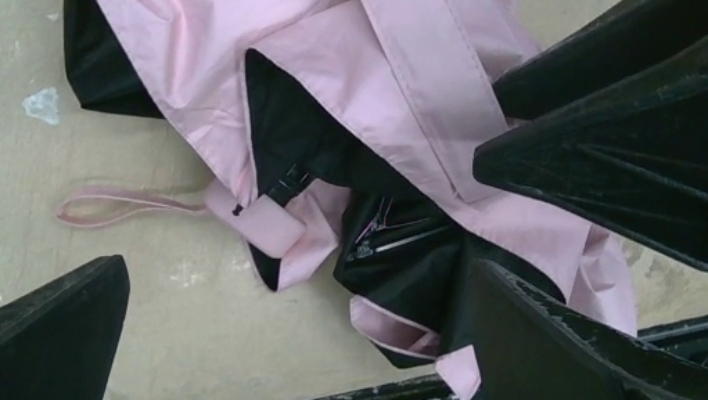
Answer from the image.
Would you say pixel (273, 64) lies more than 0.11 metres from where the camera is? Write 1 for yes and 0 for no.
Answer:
1
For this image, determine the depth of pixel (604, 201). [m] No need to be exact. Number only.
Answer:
0.19
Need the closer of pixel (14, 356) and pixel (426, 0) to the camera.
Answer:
pixel (14, 356)
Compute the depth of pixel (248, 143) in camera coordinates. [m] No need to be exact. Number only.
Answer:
0.26
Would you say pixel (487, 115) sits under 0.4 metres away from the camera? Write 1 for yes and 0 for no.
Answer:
1
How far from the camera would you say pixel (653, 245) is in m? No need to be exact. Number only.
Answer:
0.19
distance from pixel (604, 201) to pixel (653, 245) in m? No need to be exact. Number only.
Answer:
0.02
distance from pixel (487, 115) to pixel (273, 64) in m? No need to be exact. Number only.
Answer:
0.09
